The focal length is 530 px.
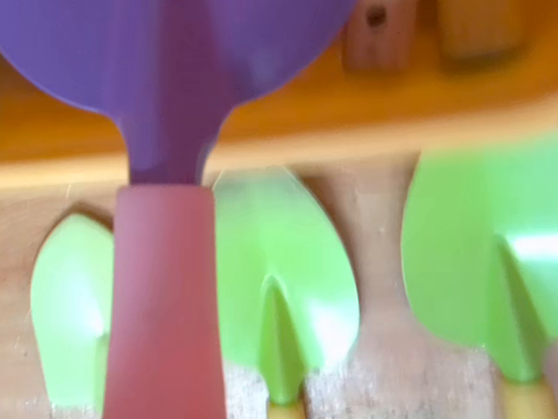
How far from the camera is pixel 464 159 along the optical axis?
21.2cm

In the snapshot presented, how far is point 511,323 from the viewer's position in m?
0.23

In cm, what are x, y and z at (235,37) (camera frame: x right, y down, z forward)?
(-0.9, -2.9, 9.4)

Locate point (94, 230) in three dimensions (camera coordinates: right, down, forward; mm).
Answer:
(-90, 9, 242)

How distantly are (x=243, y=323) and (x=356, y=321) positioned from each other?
50mm

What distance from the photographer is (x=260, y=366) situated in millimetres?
251

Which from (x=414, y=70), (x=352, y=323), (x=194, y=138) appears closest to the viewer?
(x=194, y=138)

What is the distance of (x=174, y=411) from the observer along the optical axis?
0.236 feet

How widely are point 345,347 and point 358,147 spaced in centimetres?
11.4

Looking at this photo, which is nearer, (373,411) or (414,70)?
(414,70)

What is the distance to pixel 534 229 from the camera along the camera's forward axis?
22.2 cm

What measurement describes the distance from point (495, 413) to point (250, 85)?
0.20 metres

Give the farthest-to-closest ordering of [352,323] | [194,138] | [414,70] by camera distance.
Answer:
[352,323] > [414,70] > [194,138]

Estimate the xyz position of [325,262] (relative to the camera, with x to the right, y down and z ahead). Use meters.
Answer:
(0.017, 0.020, 0.233)

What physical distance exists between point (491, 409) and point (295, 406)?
0.261ft

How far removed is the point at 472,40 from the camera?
0.603ft

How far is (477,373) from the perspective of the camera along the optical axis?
0.24 metres

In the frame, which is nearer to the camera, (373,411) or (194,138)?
(194,138)

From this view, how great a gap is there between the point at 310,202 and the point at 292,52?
0.429ft

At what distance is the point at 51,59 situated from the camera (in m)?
0.10

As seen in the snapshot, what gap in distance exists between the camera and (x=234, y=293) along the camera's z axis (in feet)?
0.79

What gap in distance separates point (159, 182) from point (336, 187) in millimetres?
147
